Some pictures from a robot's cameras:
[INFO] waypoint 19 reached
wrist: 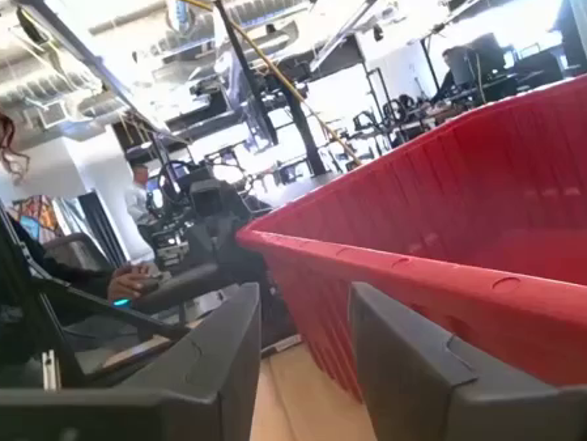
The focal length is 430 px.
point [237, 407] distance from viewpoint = 7.3 centimeters
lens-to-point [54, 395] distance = 3.3 centimeters
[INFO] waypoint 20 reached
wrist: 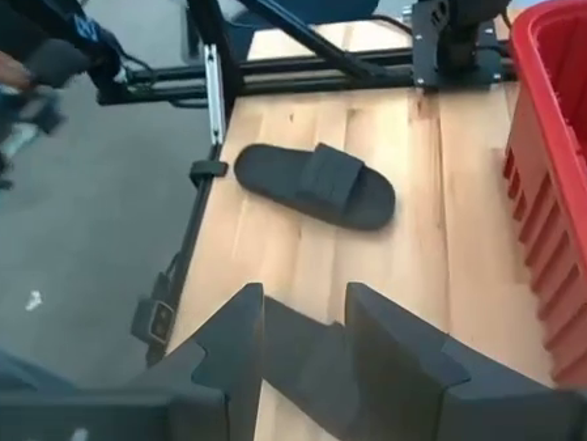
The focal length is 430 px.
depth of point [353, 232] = 57.0 centimeters
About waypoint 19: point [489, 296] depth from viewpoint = 14.9 centimeters
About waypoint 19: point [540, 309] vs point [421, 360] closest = point [421, 360]
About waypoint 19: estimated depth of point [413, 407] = 7.3 centimeters
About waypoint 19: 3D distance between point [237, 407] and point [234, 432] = 0.4 centimeters
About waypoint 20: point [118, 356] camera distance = 149.8 centimeters
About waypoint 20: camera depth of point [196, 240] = 60.7 centimeters
